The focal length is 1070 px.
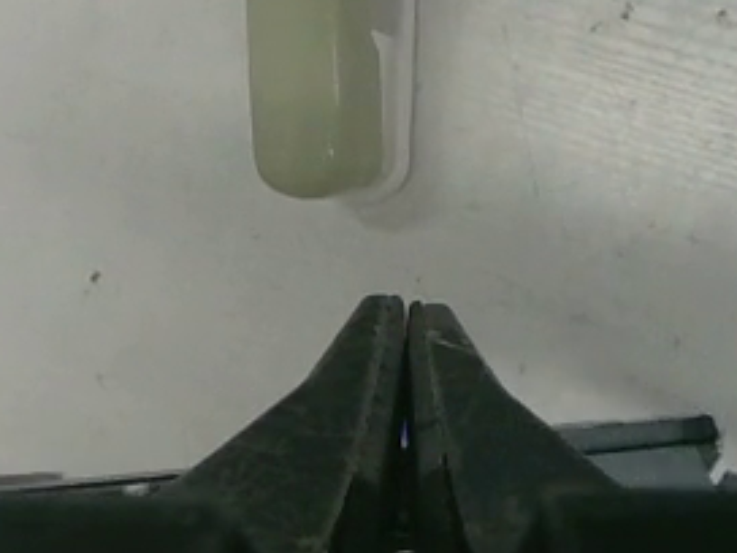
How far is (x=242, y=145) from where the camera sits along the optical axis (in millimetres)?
315

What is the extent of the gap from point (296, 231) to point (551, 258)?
7.6 cm

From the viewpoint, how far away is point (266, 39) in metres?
0.261

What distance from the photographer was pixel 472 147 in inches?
11.03

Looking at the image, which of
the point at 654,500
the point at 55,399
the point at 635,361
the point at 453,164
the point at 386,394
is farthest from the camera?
the point at 55,399

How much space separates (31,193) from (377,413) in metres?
0.280

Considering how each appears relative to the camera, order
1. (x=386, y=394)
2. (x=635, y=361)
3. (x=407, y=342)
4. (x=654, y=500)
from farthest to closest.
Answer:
(x=635, y=361) > (x=407, y=342) > (x=386, y=394) > (x=654, y=500)

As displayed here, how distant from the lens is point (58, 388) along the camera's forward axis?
0.346 m

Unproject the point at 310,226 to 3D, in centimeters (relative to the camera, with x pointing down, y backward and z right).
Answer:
(-1.5, -30.4, -1.6)

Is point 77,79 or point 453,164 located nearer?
point 453,164

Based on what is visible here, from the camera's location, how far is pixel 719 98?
0.250 meters

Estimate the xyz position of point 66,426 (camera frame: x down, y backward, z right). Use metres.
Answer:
(0.047, -0.344, -0.094)

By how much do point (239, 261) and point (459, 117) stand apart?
0.079 m

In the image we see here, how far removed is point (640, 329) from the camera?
0.258 metres

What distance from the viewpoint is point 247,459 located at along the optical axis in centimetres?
9.1

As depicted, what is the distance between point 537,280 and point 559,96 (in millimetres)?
47

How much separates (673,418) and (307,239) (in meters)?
0.112

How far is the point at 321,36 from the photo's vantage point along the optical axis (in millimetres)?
255

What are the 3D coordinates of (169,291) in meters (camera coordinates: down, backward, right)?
(0.004, -0.327, -0.060)

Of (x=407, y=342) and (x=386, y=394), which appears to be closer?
(x=386, y=394)

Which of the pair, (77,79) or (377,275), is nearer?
(377,275)

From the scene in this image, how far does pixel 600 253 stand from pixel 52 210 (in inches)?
7.17

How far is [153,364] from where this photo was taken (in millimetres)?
329
